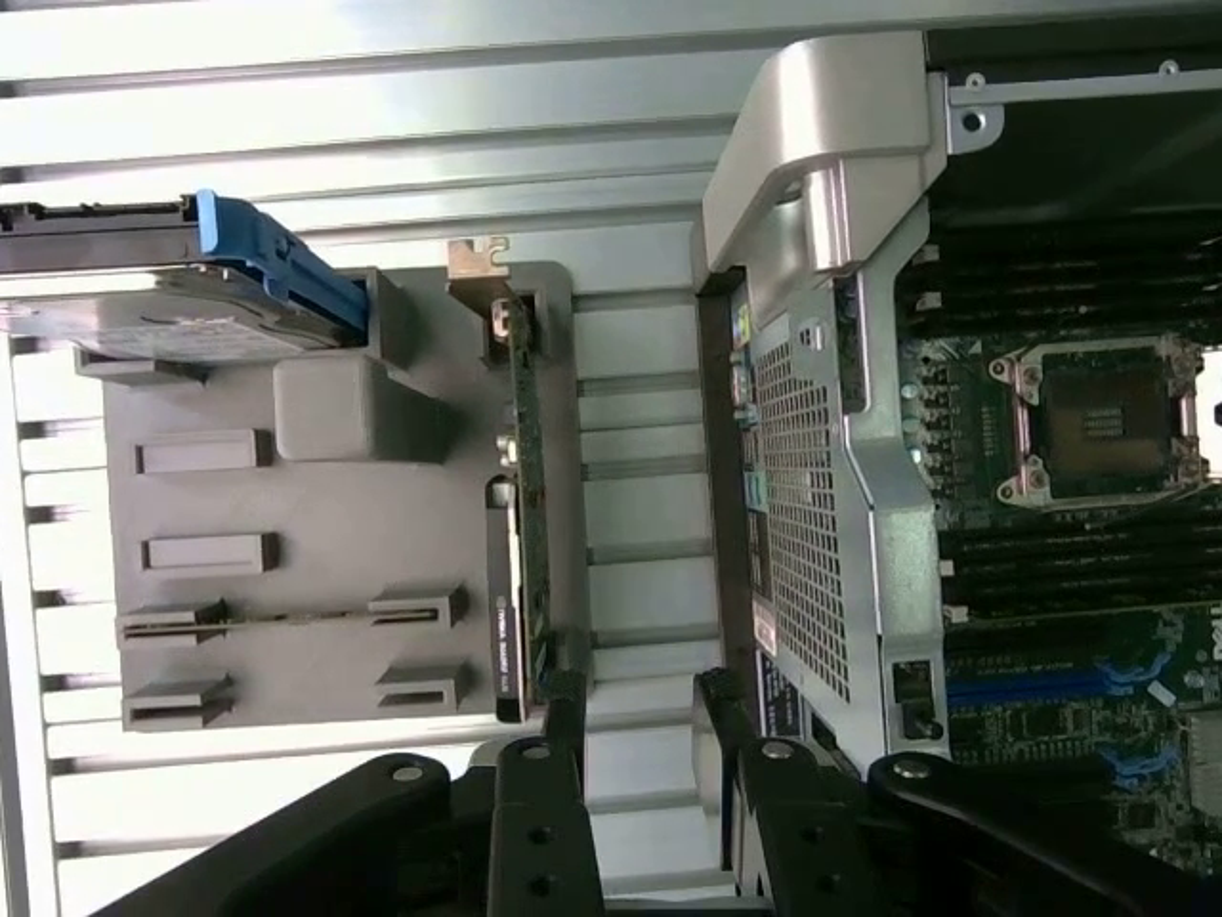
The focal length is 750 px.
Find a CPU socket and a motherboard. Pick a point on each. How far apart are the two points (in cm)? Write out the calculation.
CPU socket: at (1104, 409), depth ≈ 33.4 cm
Motherboard: at (1058, 344), depth ≈ 33.3 cm
Offset in the image plane ≈ 3.6 cm
Depth offset = 33.4 - 33.3 = 0.1 cm
Straight-line distance = √(offset in the image plane² + depth offset²) = √(3.6² + 0.1²) = 3.6 cm
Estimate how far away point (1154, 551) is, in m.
0.34
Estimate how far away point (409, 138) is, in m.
0.35
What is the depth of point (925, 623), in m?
0.19
